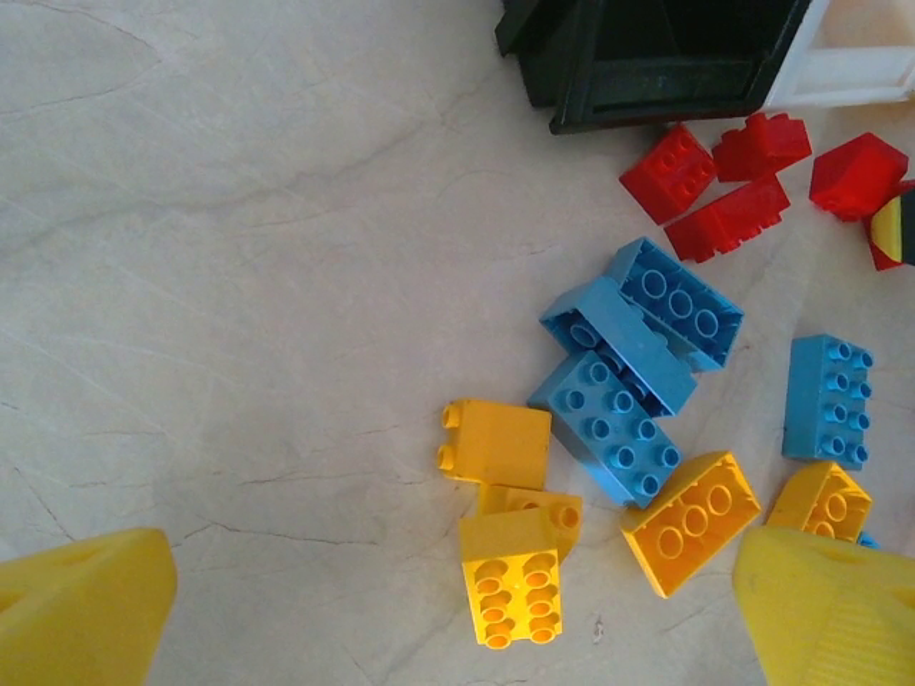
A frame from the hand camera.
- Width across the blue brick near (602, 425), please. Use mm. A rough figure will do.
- 35 mm
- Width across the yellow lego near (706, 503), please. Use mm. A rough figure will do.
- 35 mm
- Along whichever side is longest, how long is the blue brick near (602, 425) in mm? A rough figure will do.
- 65 mm
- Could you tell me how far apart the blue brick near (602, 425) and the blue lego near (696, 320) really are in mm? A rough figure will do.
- 77 mm
